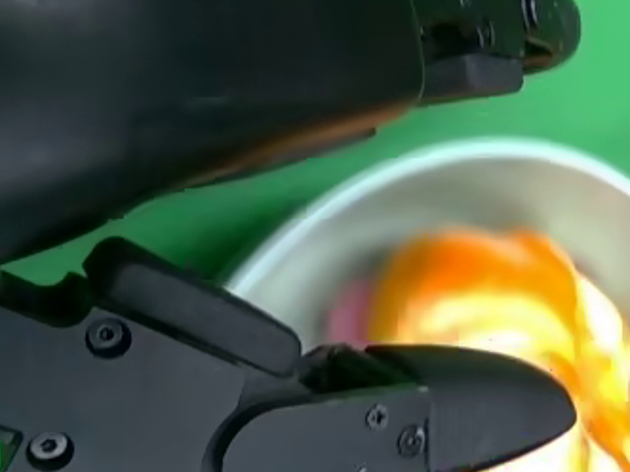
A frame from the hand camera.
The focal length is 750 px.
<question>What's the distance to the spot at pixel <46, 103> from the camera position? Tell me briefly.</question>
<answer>Estimated at 2.9 inches.</answer>
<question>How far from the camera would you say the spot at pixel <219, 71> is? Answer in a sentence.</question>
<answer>It's roughly 3.3 inches from the lens.</answer>
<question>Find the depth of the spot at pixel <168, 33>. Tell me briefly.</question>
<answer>About 3.1 inches from the camera.</answer>
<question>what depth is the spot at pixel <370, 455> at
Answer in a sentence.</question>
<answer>The spot at pixel <370, 455> sits about 4.9 inches away.</answer>
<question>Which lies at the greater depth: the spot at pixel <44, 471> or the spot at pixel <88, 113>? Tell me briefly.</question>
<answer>The spot at pixel <44, 471>, I'd say.</answer>
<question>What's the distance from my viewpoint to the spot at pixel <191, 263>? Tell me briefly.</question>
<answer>Around 10.4 inches.</answer>
